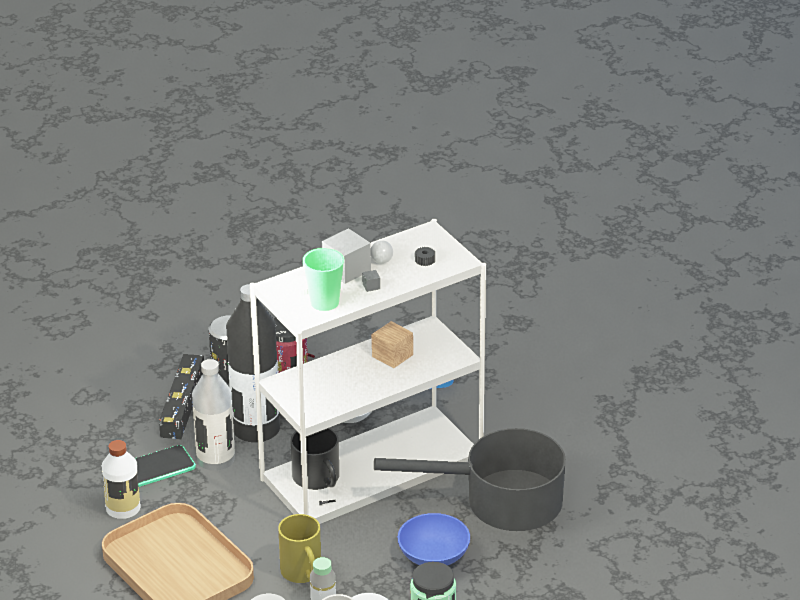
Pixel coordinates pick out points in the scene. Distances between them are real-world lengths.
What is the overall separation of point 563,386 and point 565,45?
125.5cm

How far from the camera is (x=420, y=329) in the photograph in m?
4.59

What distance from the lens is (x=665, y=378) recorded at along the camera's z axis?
4.83 metres

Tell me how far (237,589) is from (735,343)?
3.766 ft

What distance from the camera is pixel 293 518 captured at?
438.2 centimetres

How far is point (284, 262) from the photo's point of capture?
5.15 meters

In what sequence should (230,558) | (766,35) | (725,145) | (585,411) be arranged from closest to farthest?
(230,558)
(585,411)
(725,145)
(766,35)

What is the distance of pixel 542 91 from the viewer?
5667 millimetres

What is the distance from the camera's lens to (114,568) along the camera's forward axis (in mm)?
4405

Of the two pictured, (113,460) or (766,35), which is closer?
(113,460)

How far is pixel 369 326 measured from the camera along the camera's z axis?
4.97 m

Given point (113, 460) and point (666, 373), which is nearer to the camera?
point (113, 460)

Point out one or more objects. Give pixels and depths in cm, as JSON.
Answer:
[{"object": "mug", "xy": [298, 546], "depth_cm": 433.1}, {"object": "tray", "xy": [177, 556], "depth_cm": 443.3}]

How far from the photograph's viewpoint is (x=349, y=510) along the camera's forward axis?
14.850 ft

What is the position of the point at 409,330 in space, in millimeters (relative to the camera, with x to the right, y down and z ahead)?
(17, 54, 4586)

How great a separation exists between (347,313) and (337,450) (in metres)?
0.35

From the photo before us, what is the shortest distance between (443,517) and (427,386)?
0.749 ft

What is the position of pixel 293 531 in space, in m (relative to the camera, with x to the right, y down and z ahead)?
(-0.182, 0.395, 4.398)
